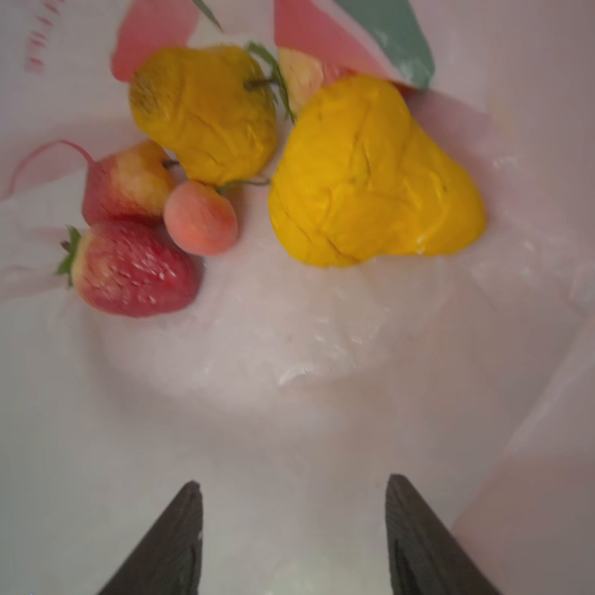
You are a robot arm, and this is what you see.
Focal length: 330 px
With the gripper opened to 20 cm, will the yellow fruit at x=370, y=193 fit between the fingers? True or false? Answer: true
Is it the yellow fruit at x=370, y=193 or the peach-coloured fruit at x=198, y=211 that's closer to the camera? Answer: The yellow fruit is the nearer one.
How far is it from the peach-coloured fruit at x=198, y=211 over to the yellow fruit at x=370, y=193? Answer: Around 86 mm.
